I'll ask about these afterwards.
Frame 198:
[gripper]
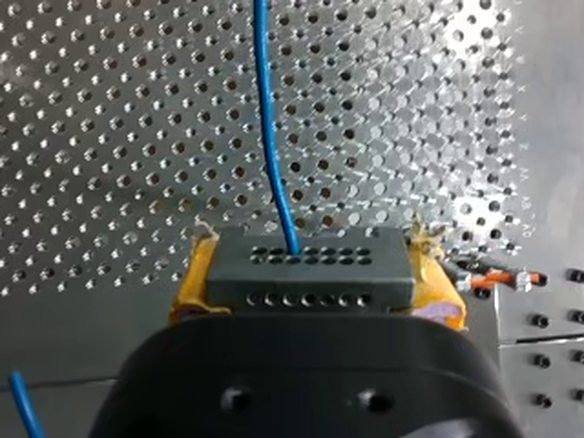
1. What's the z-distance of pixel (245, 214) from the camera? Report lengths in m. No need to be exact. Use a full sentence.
Pixel (245, 214) is at a depth of 0.39 meters.
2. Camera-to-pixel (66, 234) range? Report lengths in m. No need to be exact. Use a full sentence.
The depth of pixel (66, 234) is 0.39 meters.
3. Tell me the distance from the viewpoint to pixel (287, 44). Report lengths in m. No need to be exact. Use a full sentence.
The range from the camera to pixel (287, 44) is 0.38 meters.
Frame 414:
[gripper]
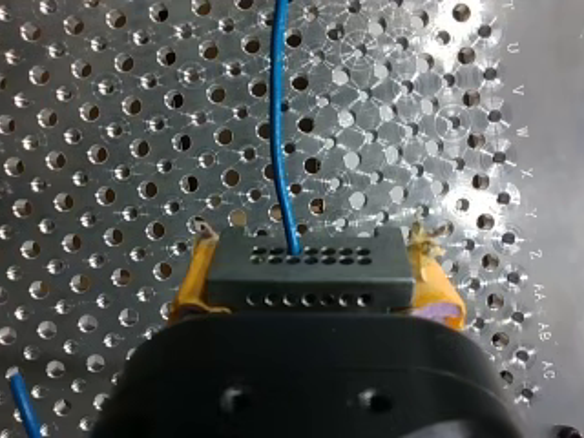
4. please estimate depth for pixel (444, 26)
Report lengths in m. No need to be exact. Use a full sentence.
Pixel (444, 26) appears at a camera distance of 0.26 meters.
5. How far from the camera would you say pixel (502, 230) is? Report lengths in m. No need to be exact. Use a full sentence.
In camera coordinates, pixel (502, 230) has a depth of 0.27 meters.
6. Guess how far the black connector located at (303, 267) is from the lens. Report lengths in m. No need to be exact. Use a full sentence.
In camera coordinates, the black connector located at (303, 267) has a depth of 0.11 meters.
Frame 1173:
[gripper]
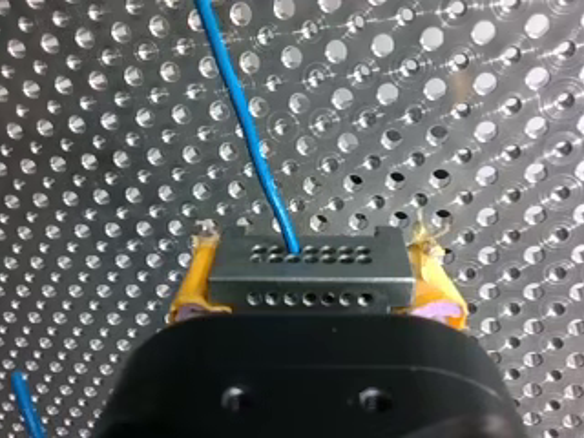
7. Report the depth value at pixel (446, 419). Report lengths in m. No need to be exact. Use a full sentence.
Pixel (446, 419) appears at a camera distance of 0.07 meters.
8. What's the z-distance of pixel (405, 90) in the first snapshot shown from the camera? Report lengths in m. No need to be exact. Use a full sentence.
Seen from the camera, pixel (405, 90) in the first snapshot shown lies at a depth of 0.38 meters.
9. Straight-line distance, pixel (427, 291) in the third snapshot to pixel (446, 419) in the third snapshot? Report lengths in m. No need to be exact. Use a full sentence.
Taking depth into account, pixel (427, 291) in the third snapshot and pixel (446, 419) in the third snapshot are 0.05 meters apart.
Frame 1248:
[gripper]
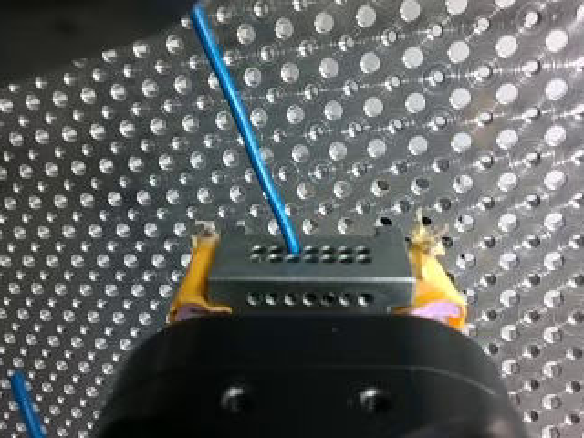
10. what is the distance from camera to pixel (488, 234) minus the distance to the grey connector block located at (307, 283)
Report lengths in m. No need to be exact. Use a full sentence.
How much farther pixel (488, 234) is than the grey connector block located at (307, 283) from the camera: 0.15 meters.
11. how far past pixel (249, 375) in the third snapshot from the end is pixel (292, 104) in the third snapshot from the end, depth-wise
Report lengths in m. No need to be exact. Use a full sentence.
The depth gap between pixel (249, 375) in the third snapshot from the end and the farther pixel (292, 104) in the third snapshot from the end is 0.19 meters.
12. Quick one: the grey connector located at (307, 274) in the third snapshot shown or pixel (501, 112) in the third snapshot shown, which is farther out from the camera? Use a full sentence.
Of pixel (501, 112) in the third snapshot shown and the grey connector located at (307, 274) in the third snapshot shown, the camera is farther from pixel (501, 112) in the third snapshot shown.
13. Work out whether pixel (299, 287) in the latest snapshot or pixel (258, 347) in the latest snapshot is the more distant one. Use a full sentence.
Checking pixel (299, 287) in the latest snapshot against pixel (258, 347) in the latest snapshot, the farther from the camera turns out to be pixel (299, 287) in the latest snapshot.
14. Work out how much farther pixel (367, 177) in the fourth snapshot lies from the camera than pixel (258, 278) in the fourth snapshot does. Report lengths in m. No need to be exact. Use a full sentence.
Pixel (367, 177) in the fourth snapshot sits deeper in the scene than pixel (258, 278) in the fourth snapshot, by 0.16 meters.
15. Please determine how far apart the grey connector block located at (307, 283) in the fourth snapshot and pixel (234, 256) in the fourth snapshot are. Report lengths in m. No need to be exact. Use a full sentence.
The direct distance between the grey connector block located at (307, 283) in the fourth snapshot and pixel (234, 256) in the fourth snapshot works out to 0.02 meters.
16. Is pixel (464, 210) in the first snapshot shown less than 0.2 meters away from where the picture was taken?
No.
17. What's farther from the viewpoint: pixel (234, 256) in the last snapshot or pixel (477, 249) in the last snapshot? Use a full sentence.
Comparing how far pixel (234, 256) in the last snapshot and pixel (477, 249) in the last snapshot are from the camera, the farther is pixel (477, 249) in the last snapshot.
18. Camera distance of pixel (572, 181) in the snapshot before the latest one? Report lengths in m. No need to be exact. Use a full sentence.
The distance from the camera to pixel (572, 181) in the snapshot before the latest one is 0.23 meters.
